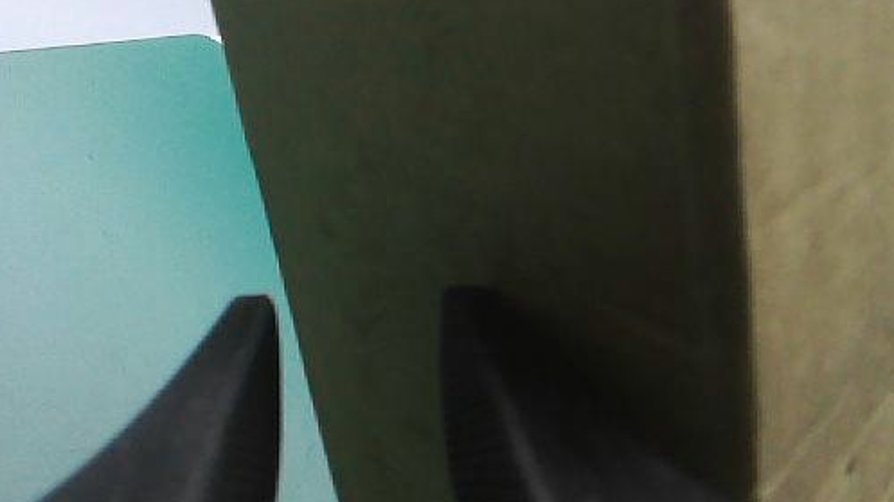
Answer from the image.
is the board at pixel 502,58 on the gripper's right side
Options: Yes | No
Yes
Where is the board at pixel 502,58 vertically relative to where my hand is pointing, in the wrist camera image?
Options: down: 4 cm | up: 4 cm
up: 4 cm
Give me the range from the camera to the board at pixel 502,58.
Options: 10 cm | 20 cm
10 cm
